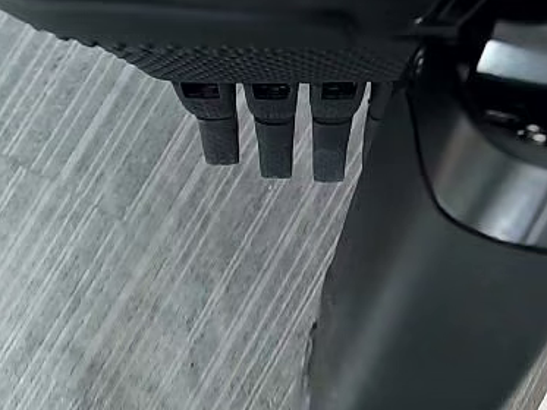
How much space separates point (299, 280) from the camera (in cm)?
63.3

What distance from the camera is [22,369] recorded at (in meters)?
0.66

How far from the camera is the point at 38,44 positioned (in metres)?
0.65

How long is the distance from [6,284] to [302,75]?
2.257ft

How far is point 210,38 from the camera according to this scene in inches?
2.72

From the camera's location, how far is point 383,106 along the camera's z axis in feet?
0.39

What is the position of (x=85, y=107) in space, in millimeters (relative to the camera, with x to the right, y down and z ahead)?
(-265, -140, 648)

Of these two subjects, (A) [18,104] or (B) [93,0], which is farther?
(A) [18,104]

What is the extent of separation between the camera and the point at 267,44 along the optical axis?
0.228 ft

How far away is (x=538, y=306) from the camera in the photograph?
0.226 feet

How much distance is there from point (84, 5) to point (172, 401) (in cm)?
66.5

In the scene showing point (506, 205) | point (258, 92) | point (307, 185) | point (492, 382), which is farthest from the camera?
point (307, 185)

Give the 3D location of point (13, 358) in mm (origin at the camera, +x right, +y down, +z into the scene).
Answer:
(-350, 206, 655)

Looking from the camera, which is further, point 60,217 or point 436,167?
point 60,217

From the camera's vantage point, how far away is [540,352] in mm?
83
